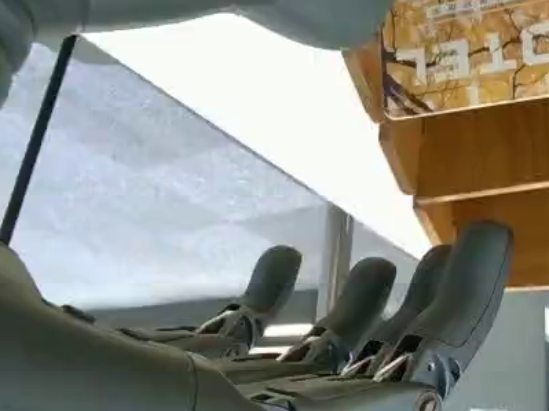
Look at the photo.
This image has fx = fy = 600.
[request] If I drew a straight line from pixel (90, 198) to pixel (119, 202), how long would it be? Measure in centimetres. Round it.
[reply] 11 cm
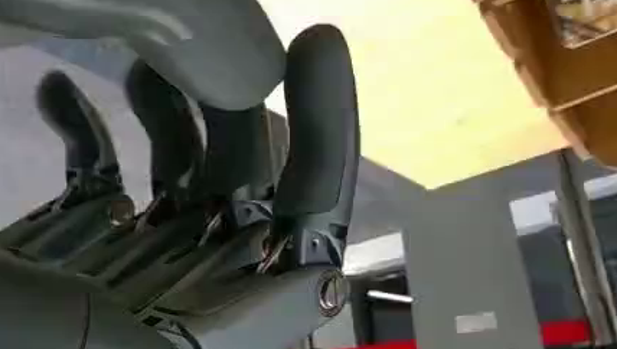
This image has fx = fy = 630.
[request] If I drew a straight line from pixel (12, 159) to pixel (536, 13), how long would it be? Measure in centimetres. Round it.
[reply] 234 cm
